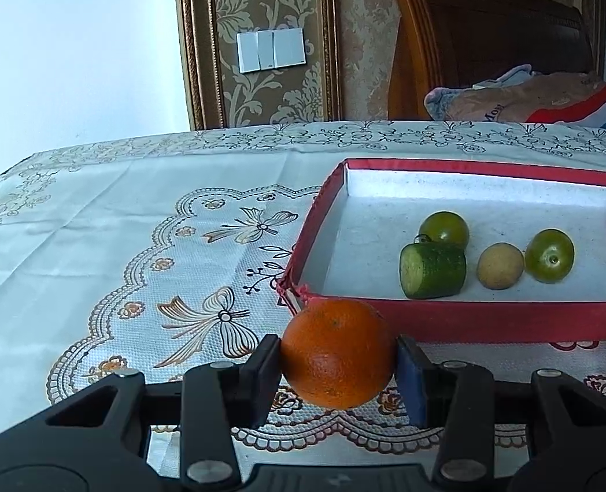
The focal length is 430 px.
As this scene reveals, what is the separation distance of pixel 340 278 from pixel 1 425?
0.23m

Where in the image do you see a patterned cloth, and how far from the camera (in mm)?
[82,249], 336 mm

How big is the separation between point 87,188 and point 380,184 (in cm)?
34.0

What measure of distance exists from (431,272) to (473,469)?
0.584ft

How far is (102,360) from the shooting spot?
0.22m

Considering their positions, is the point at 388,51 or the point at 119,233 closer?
the point at 119,233

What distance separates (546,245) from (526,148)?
1.006ft

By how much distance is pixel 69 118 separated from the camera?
762 millimetres

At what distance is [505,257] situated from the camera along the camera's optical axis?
0.24 m

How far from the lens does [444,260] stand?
0.761ft

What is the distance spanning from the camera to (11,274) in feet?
1.01

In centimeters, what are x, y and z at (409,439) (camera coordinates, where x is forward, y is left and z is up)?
(16.9, -4.4, -8.4)

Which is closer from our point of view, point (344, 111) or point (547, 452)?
point (547, 452)

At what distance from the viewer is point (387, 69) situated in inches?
47.76

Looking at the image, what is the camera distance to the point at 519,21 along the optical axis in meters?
1.44

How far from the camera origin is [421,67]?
1116mm

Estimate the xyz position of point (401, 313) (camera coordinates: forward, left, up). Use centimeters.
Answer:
(20.2, -4.7, -3.3)

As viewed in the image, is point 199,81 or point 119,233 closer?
point 119,233
